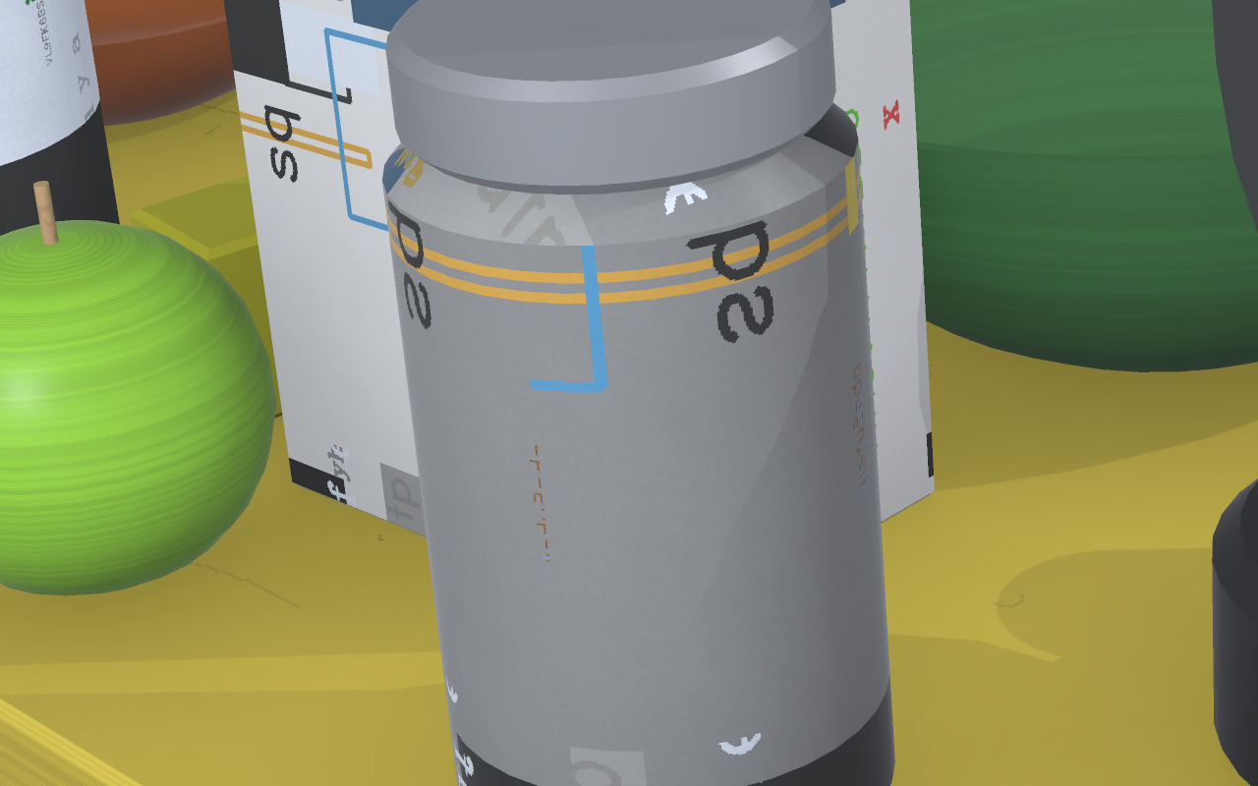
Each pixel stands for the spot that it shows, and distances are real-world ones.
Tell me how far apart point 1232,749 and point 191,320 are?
17.9 cm

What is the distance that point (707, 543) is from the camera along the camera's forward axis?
1.418 ft

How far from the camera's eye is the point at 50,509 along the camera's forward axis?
52.8 centimetres

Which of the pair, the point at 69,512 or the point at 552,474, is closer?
the point at 552,474

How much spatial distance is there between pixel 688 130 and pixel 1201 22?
0.300m

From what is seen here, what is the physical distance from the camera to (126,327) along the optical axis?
529mm

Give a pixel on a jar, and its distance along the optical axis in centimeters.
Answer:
[642, 391], 42.2 centimeters

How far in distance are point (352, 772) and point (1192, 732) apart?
12.5 centimetres

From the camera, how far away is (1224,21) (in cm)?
45.7

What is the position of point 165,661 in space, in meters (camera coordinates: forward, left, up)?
(0.537, 0.074, -0.043)

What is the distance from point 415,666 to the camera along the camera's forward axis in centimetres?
52.8

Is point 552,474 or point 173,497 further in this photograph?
point 173,497

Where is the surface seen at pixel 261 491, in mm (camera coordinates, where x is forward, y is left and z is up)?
(590, 65, -17)

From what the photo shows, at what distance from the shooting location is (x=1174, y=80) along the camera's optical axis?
0.685m

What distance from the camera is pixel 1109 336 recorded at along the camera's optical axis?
57.1 cm

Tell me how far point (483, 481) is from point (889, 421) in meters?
0.132

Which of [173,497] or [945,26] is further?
[945,26]

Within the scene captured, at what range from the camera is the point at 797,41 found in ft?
1.377
